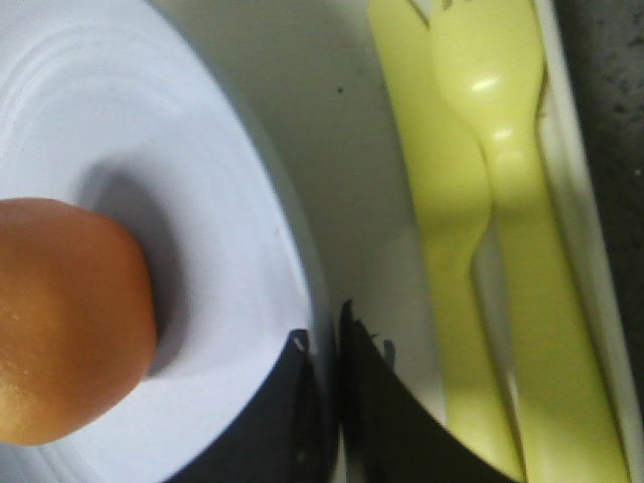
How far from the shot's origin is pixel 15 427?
0.417 feet

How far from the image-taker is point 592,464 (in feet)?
0.36

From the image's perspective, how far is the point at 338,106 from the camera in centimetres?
15.6

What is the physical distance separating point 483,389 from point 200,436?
0.280ft

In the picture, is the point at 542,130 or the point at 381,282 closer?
the point at 542,130

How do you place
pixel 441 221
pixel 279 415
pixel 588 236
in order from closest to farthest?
pixel 279 415 → pixel 588 236 → pixel 441 221

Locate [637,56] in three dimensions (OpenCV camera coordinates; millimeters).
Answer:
(71, -39, 111)

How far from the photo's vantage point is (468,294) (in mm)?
129

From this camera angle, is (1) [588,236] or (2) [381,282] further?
(2) [381,282]

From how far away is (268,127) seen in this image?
0.575ft

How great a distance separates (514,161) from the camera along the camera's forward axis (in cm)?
11.9

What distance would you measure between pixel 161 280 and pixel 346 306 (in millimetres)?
61

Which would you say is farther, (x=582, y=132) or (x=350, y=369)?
(x=582, y=132)

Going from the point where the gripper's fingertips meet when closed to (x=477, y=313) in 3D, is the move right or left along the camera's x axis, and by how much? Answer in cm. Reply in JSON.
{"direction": "right", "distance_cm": 3.8}

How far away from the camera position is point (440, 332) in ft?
0.44

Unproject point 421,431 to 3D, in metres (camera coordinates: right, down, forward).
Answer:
(0.015, 0.029, 0.073)

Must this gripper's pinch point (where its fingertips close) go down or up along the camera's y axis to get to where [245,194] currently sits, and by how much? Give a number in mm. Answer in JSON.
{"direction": "up", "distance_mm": 42}

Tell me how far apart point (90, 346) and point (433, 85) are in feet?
0.38

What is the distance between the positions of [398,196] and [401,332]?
0.131 feet

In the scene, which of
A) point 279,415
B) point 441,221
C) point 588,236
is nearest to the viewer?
point 279,415

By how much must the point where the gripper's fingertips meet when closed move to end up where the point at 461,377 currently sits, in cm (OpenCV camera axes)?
(3.5, 0.7, 1.5)

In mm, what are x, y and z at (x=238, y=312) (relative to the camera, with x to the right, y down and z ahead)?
(-23, 24, 144)

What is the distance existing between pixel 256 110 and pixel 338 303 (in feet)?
0.25

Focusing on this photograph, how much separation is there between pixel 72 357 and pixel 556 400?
0.12 meters

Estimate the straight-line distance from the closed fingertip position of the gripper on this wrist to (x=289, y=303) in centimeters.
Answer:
2.3

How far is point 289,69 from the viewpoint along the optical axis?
16.8 cm

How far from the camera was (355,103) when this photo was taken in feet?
0.50
